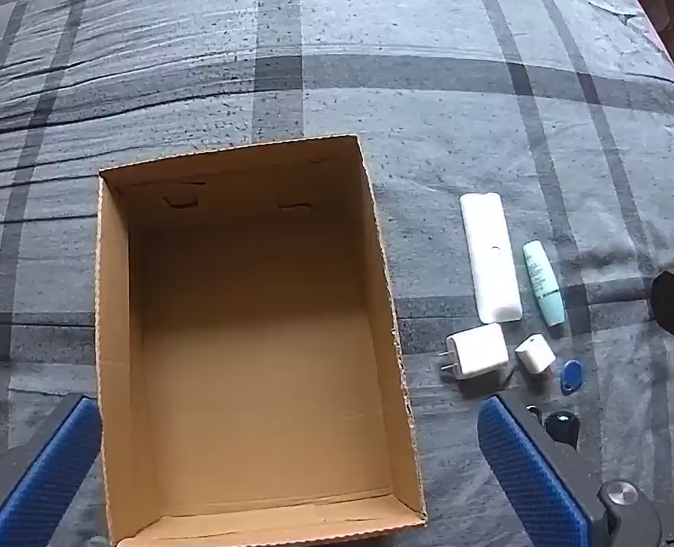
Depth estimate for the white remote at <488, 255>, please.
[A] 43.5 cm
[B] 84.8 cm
[A]
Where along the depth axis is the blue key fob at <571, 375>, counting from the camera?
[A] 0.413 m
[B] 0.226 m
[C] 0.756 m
[A]
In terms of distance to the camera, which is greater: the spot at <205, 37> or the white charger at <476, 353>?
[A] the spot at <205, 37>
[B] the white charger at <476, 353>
[A]
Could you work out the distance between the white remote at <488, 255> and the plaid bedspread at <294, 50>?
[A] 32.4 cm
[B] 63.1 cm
[A]
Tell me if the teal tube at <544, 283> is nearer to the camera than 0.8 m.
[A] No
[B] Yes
[B]
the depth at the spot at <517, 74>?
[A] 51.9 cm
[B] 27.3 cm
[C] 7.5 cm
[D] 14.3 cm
[A]
